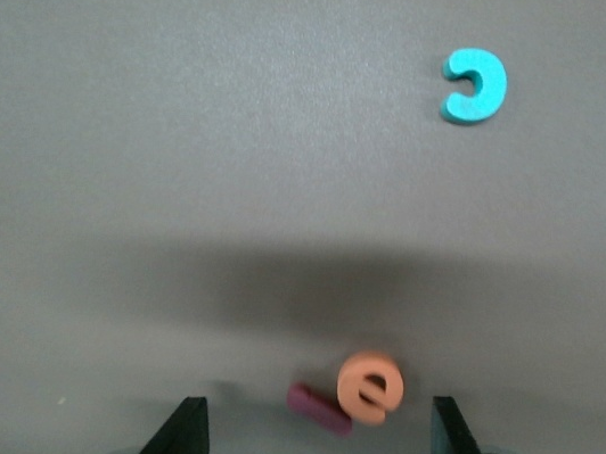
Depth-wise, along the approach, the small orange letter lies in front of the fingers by 0.6 centimetres.
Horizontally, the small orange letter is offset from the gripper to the right.
